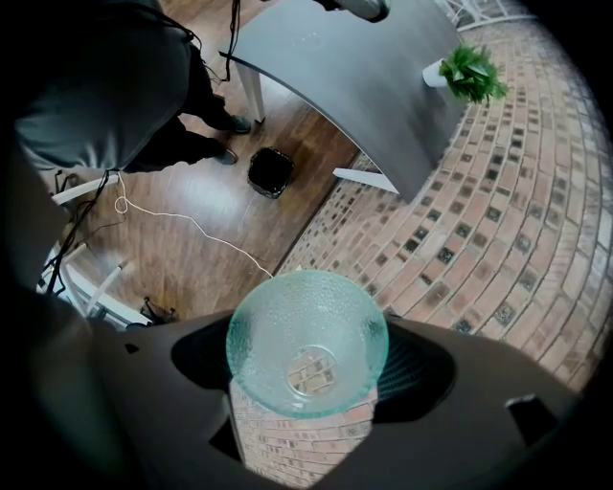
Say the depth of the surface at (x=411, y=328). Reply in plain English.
6.1 centimeters or so.
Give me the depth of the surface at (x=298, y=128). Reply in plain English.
I'd say 91.4 centimeters.
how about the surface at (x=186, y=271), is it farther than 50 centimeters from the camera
yes
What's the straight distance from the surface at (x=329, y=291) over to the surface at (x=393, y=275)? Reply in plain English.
It comes to 47.4 centimeters.
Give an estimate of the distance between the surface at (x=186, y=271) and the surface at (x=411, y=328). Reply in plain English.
Roughly 179.7 centimeters.
